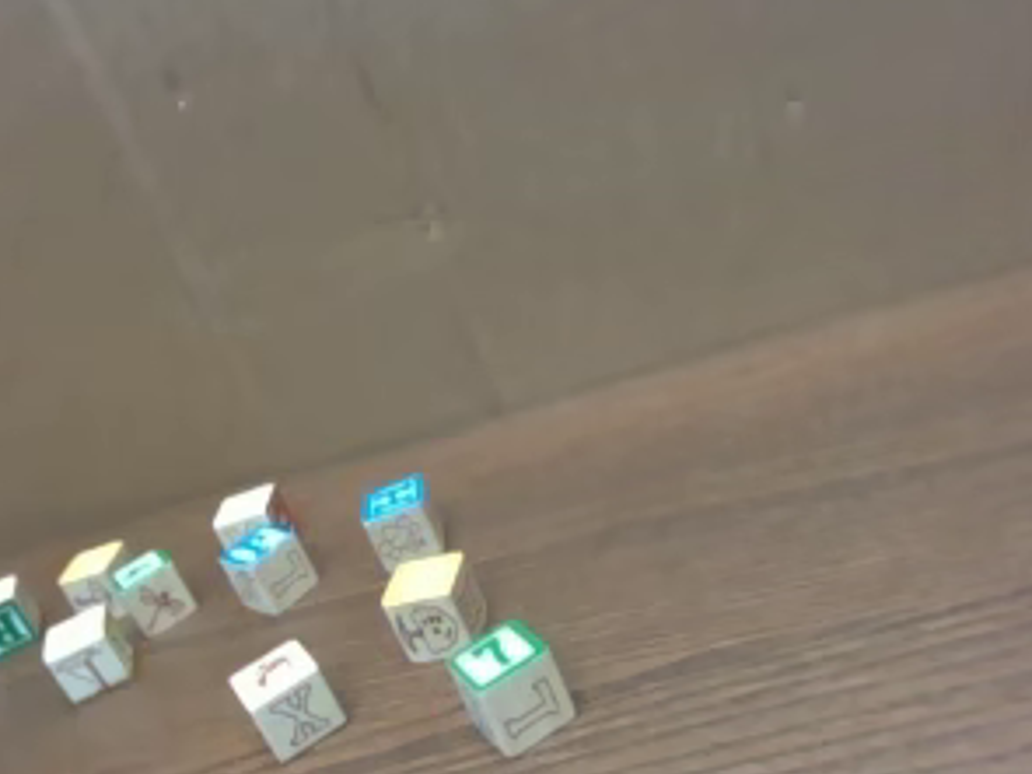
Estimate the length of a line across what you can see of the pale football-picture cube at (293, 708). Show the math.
True span ~ 3.8 cm
Endpoints: (262, 656), (313, 740)
Span in the image = sqrt((313 - 262)**2 + (740 - 656)**2) = 98 px
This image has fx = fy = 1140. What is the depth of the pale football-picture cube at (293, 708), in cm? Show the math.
Distance = focal length * true span / span in the image = 1140 * 3.8 / 98 = 44.2 cm
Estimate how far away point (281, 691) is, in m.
0.429
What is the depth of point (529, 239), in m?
0.594
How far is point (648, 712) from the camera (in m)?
0.386
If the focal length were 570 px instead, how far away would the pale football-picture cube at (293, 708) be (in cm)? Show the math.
Distance = focal length * true span / span in the image = 570 * 3.8 / 98 = 22.1 cm
